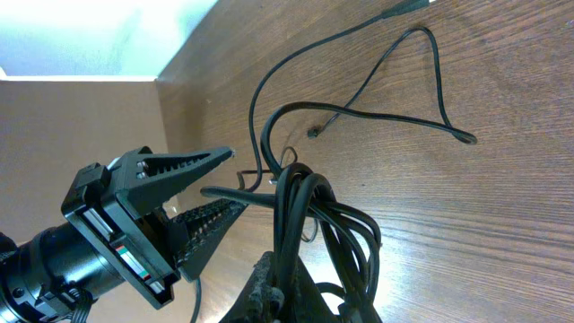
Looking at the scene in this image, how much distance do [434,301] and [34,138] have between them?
946 millimetres

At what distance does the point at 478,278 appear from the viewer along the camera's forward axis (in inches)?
10.05

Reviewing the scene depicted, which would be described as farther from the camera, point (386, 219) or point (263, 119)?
point (263, 119)

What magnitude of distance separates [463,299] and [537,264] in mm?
75

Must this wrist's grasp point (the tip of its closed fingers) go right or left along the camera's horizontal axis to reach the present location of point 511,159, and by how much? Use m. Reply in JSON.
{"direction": "right", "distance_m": 0.176}

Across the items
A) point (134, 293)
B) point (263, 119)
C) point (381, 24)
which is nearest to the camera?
point (381, 24)

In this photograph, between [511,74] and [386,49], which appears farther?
[386,49]

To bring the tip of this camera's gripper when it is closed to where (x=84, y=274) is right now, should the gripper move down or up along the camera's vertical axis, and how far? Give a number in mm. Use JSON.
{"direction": "down", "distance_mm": 36}

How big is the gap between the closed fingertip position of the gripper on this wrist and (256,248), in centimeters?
49.8

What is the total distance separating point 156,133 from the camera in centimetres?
92.9

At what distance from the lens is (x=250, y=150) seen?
533mm

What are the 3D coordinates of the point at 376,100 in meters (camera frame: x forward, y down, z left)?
(0.310, -0.064, -0.098)

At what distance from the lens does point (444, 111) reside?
10.13 inches

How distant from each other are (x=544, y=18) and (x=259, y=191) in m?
0.429

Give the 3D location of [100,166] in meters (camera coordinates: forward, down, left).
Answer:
(0.205, 0.004, 0.131)

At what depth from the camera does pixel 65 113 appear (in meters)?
0.795

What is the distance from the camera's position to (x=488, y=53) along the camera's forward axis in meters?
0.225

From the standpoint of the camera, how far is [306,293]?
65mm

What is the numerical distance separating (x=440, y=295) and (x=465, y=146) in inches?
5.92

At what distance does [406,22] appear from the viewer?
0.892 ft

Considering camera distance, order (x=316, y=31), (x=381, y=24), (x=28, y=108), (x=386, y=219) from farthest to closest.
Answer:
1. (x=28, y=108)
2. (x=316, y=31)
3. (x=386, y=219)
4. (x=381, y=24)

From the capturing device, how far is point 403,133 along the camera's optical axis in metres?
0.292

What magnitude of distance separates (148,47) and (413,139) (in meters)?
0.663

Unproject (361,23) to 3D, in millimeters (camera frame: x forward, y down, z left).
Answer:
(309, -147, -83)

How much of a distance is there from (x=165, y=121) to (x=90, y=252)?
0.806 meters

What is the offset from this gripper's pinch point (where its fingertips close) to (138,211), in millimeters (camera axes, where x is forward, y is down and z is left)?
(80, -5, 88)

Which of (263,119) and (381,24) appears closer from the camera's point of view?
(381,24)
